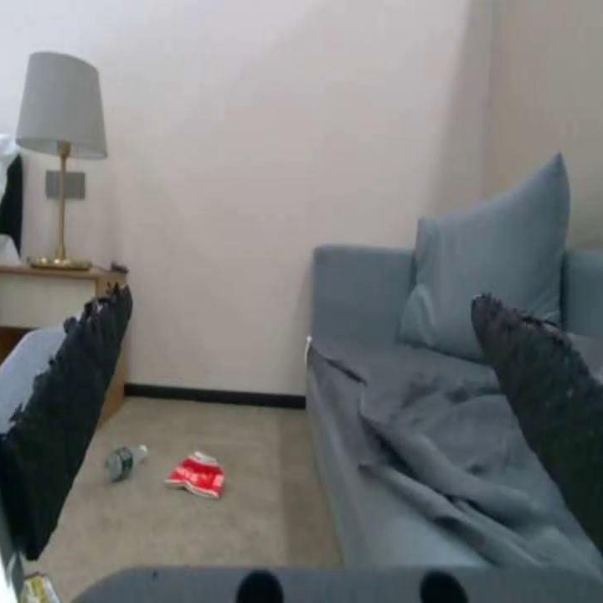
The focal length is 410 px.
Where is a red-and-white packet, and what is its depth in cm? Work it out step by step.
Position in the image: (198, 474)
Edge pixels: (176, 466), (223, 481)
Size in pixels = √((223 - 176)² + (481 - 466)²) = 49 px
Real size ≈ 15.2 cm
Depth = focal length × real size / size in pixels = 410 × 15.2 / 49 = 127.2 cm
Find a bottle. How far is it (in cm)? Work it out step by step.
Position in the image: (123, 459)
Edge pixels: (108, 475), (138, 445)
Size in pixels = √((138 - 108)² + (475 - 445)²) = 42 px
Real size ≈ 13.2 cm
Depth = focal length × real size / size in pixels = 410 × 13.2 / 42 = 128.9 cm
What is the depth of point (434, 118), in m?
1.851
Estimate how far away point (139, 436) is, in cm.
149.5
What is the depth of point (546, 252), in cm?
116.9
